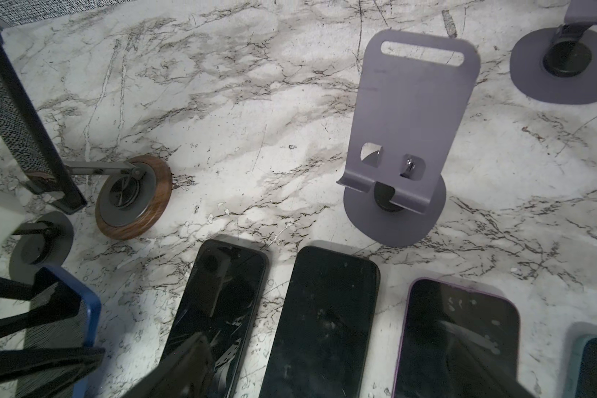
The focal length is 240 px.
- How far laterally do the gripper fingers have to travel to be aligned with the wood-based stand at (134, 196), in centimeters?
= left by 21.7
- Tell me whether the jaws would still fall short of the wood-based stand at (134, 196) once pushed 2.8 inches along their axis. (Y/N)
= Y
